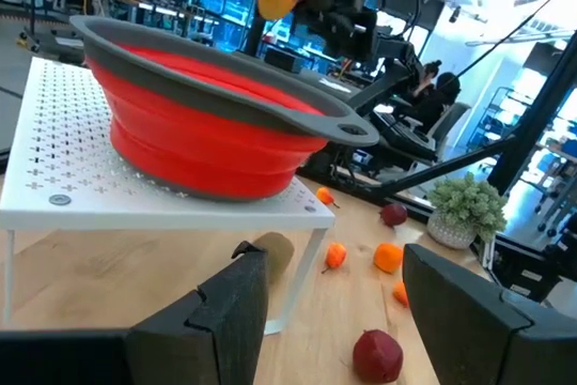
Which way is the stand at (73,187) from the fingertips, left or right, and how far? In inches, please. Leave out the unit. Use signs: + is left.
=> +5.6
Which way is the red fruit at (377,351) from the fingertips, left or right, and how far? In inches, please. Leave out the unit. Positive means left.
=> -2.2
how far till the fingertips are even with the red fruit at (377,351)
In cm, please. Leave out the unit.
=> 14.8
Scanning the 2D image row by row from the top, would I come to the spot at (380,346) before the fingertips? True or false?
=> false
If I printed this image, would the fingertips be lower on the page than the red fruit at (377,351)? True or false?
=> false
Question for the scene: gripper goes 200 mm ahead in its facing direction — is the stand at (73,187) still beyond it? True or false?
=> false
